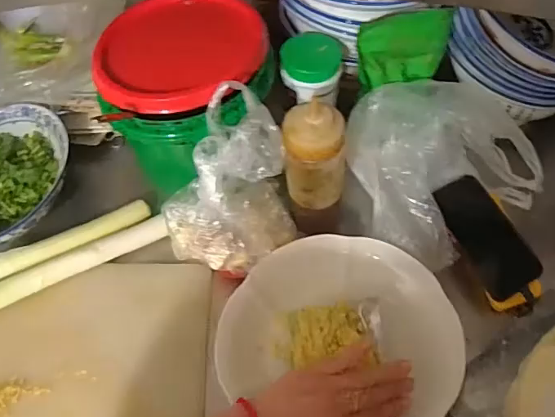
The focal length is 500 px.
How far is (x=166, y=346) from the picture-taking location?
0.497 metres

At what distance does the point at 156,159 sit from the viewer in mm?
566

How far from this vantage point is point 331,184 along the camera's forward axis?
1.584ft

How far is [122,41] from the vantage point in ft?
1.639

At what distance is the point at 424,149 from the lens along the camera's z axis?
1.762 feet

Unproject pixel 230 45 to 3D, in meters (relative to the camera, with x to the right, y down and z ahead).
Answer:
(-0.048, -0.165, 0.490)

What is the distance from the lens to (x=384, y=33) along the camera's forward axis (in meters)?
0.517

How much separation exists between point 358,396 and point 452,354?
12.2 cm

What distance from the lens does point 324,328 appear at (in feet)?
1.464

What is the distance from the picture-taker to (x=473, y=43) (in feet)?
1.780

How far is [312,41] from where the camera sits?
0.547m

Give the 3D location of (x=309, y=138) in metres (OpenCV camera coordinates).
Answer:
(0.029, -0.062, 0.444)

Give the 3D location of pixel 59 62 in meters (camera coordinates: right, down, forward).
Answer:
(-0.274, -0.185, 0.572)
